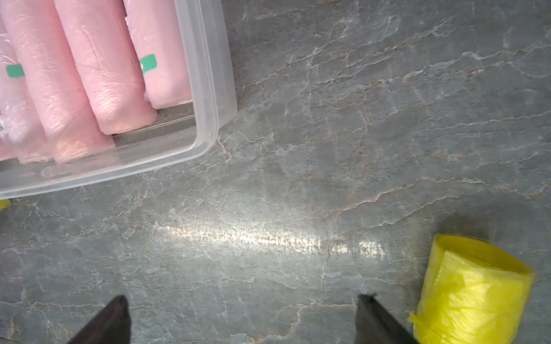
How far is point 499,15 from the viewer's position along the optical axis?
0.645 ft

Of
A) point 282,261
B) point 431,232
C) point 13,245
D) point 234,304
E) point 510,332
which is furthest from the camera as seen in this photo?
point 13,245

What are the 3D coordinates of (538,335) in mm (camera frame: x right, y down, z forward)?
(196, 115, 247)

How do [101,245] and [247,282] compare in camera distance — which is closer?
[247,282]

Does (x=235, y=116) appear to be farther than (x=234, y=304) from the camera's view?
No

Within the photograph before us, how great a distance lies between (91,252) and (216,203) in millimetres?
173

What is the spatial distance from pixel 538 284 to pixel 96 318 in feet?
0.960

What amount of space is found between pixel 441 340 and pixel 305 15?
0.772 ft

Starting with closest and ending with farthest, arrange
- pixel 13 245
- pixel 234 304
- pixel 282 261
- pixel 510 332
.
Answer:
pixel 510 332
pixel 282 261
pixel 234 304
pixel 13 245

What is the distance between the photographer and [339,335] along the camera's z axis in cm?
27.5

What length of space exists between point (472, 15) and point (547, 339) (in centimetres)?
23.1

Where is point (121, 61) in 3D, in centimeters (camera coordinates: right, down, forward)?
(-11.8, -7.9, 19.6)

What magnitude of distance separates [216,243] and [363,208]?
0.138 m

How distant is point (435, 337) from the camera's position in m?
0.216

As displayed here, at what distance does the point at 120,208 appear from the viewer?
0.282m

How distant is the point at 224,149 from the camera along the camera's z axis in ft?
0.810

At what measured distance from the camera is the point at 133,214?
0.281 m

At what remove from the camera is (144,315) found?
0.312 metres

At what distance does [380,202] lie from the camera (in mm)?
238

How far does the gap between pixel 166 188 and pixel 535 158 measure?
290mm

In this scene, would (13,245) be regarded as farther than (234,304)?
Yes

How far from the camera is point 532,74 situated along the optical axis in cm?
20.3

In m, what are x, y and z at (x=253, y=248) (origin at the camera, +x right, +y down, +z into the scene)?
(-0.022, 0.067, 0.267)
